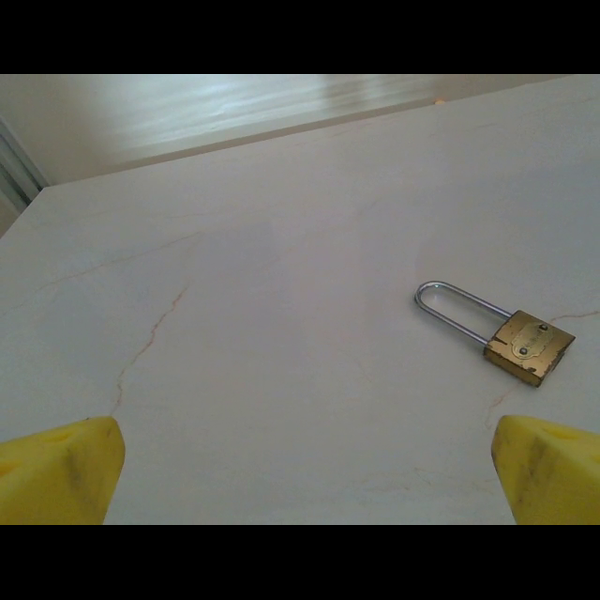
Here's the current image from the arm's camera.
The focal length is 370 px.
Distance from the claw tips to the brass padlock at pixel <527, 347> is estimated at 12.0cm.
